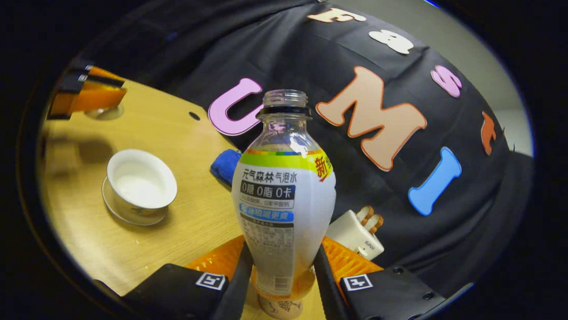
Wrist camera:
### Measure how far the bottle located at (284, 201) and the spot at pixel (385, 172) are from each other. [cm] Reply in plain English.
They're about 74.6 cm apart.

### Assess if the bottle located at (284, 201) is at a larger distance from the camera than the spot at pixel (385, 172). Write 1 for yes and 0 for no.
0

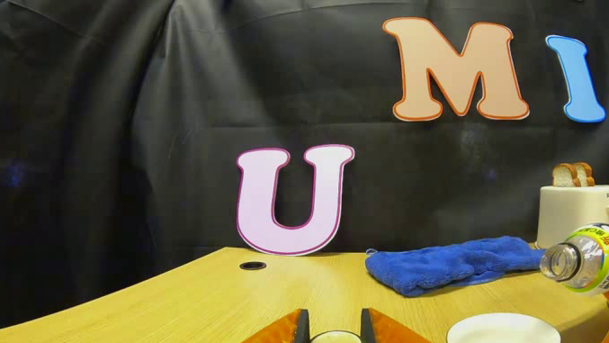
### Measure how far the spot at pixel (136, 170) and the spot at pixel (132, 271) are from each other. [cm] Reply in plain English.
They're about 33.2 cm apart.

### Assess if the spot at pixel (132, 271) is at a larger distance from the camera than the table located at (175, 324). Write 1 for yes and 0 for no.
1

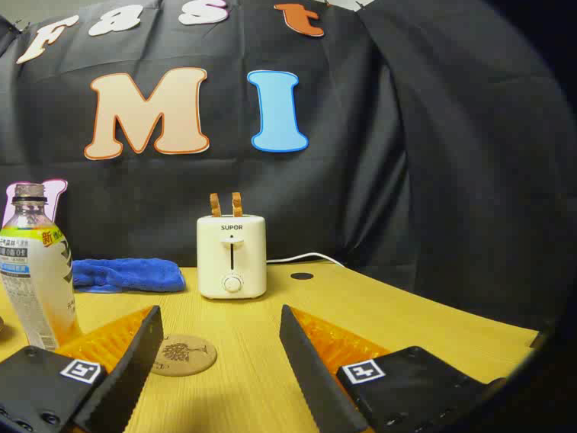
### Measure how far the wooden table located at (385, 322) and the folded blue towel located at (128, 274) are from each other. [cm] Reply in plain English.
They're about 53.3 cm apart.

### Assess if the folded blue towel located at (128, 274) is at a larger distance from the camera than the wooden table located at (385, 322). Write 1 for yes and 0 for no.
1

